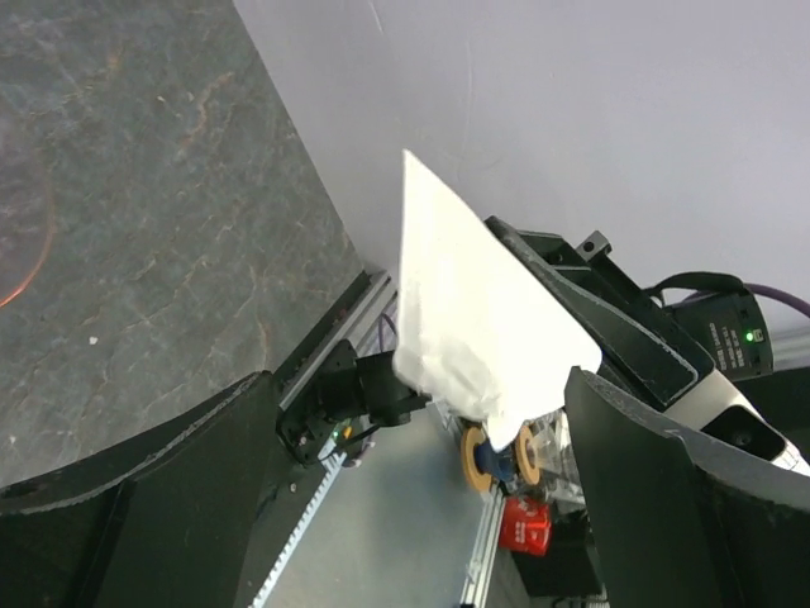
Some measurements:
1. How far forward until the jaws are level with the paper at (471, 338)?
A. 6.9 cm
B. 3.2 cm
B
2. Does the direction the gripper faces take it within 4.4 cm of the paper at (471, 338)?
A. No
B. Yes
B
